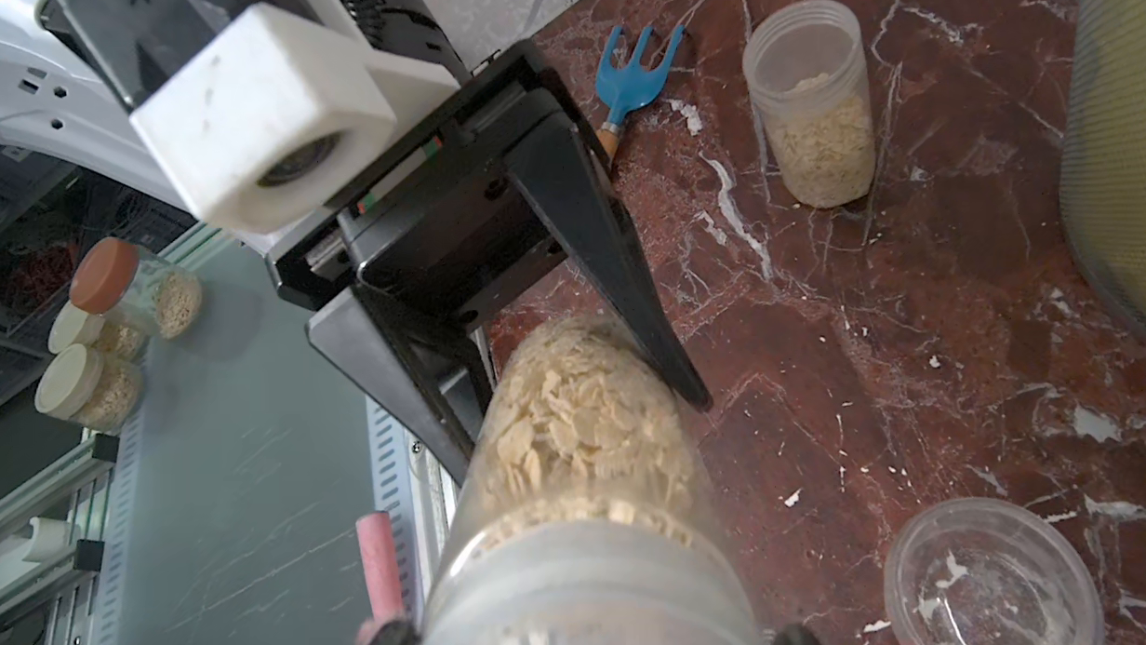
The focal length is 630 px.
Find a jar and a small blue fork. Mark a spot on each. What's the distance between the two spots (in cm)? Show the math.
Jar: pixel (807, 52), depth ≈ 36.9 cm
Small blue fork: pixel (628, 87), depth ≈ 55.6 cm
Offset across the image ≈ 10.0 cm
Depth offset = 55.6 - 36.9 = 18.7 cm
Straight-line distance = √(offset across the image² + depth offset²) = √(10.0² + 18.7²) = 21.2 cm
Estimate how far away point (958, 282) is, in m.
0.386
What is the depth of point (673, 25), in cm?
58.6
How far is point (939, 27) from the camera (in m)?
0.458
